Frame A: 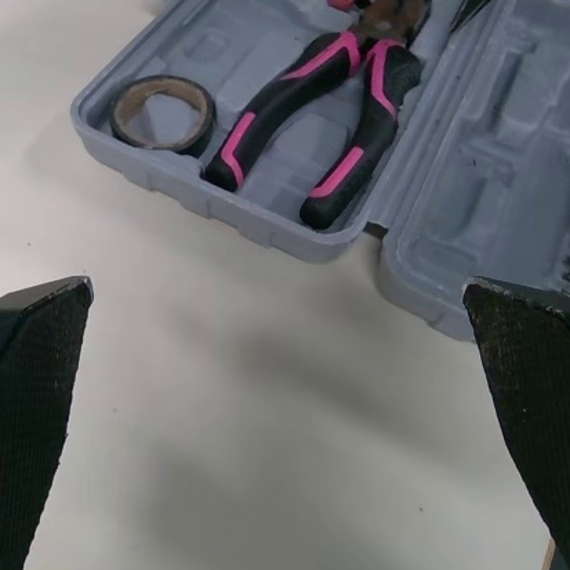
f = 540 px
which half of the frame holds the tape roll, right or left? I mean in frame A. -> left
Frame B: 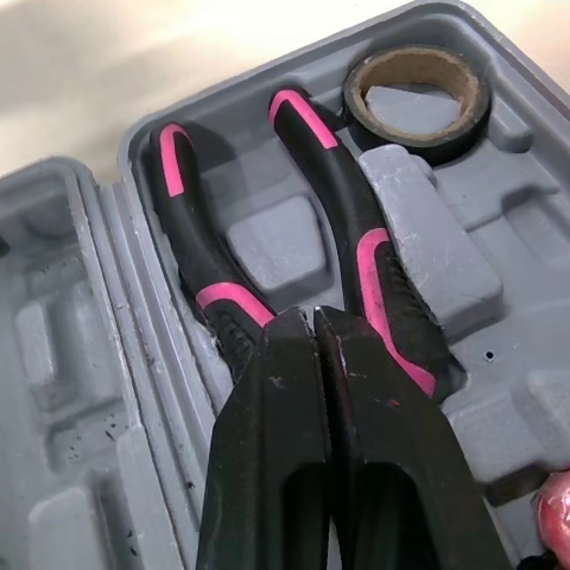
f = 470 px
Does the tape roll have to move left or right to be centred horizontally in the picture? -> left
